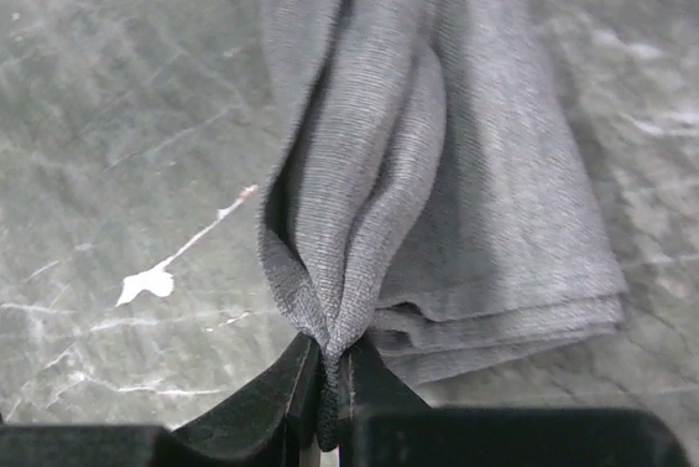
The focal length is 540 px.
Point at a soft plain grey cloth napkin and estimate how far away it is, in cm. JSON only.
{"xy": [437, 245], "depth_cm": 15.4}
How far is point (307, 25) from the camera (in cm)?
15.9
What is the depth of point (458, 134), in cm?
14.8
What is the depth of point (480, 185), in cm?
14.5
